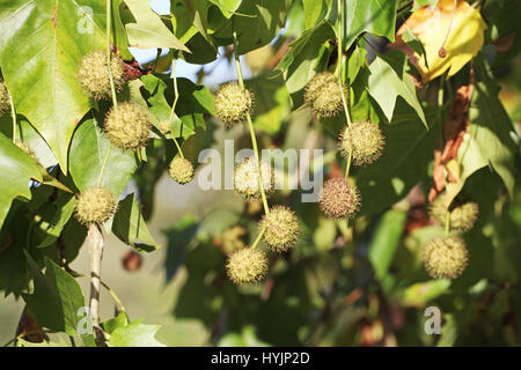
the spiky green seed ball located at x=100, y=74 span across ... 3 cm
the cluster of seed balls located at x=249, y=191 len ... 12 cm
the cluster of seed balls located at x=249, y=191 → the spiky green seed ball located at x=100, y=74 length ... 12 cm
